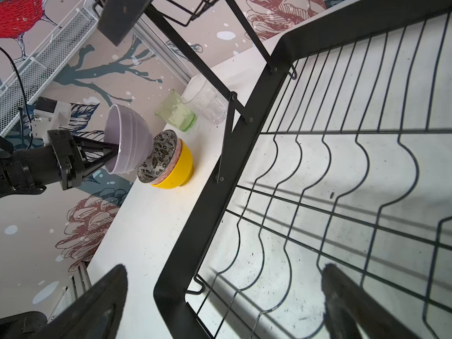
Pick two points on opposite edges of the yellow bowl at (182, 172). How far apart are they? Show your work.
Real size ≈ 8.9 cm
Edge pixels: (166, 188), (189, 150)
Size in the image = sqrt((189 - 166)^2 + (188 - 150)^2) = 44 px
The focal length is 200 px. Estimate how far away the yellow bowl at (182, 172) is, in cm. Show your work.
Distance from the camera = focal length * real size / size in the image = 200 * 8.9 / 44 = 40.5 cm
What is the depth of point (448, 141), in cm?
16.8
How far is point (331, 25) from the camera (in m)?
0.275
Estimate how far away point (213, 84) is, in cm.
23.5
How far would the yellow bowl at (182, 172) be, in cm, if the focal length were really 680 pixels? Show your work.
Distance from the camera = focal length * real size / size in the image = 680 * 8.9 / 44 = 137.5 cm
